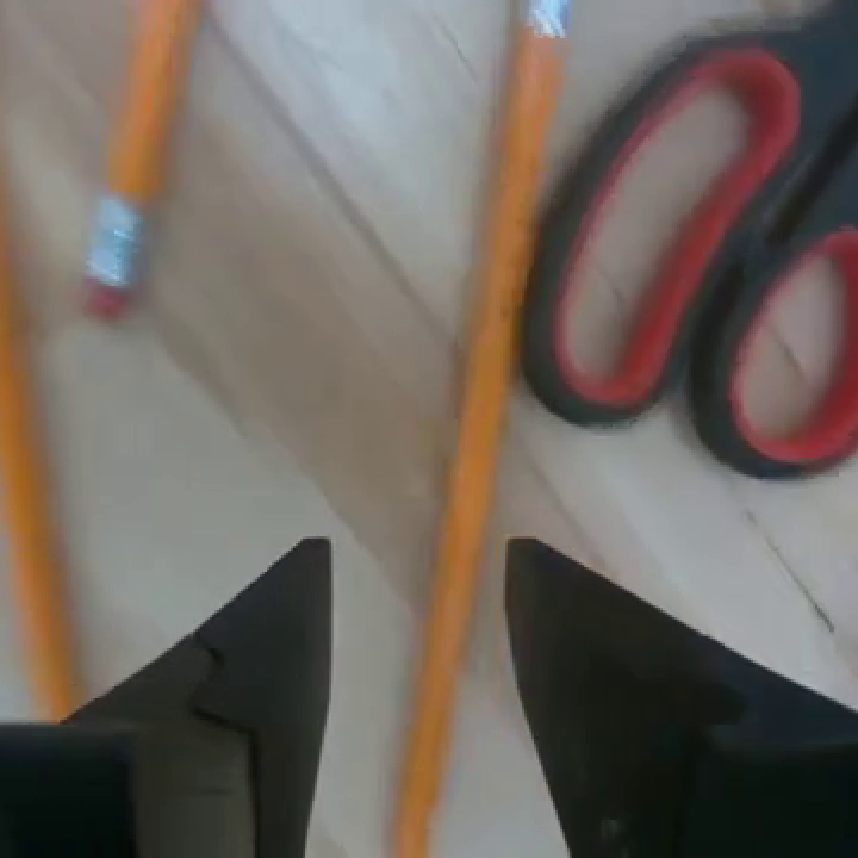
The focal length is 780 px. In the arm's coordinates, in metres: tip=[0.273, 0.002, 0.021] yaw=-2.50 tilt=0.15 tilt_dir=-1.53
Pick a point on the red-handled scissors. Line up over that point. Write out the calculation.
Red-handled scissors: pixel (749, 263)
Spot straight below the gripper: (387, 488)
Error right in the image ≈ 0.064 m
Error up in the image ≈ 0.041 m
Image right, in the arm's axes = (cos(yaw), sin(yaw)) = (cos(-2.50), sin(-2.50)) = (-0.801, -0.598)
Image up, in the arm's axes = (-sin(yaw), cos(yaw)) = (0.598, -0.801)
Move = error right * image right + error up * image up = 0.064 * (-0.801, -0.598) + 0.041 * (0.598, -0.801) = (-0.027, -0.071) m
Target = tip + move = (0.273, 0.002) + (-0.027, -0.071) = (0.246, -0.069) m
Distance to move = sqrt((-0.027)^2 + (-0.071)^2) = 0.076 m
Lined up before moving (within 0.02 m)? 0.076 >= 0.02, so no
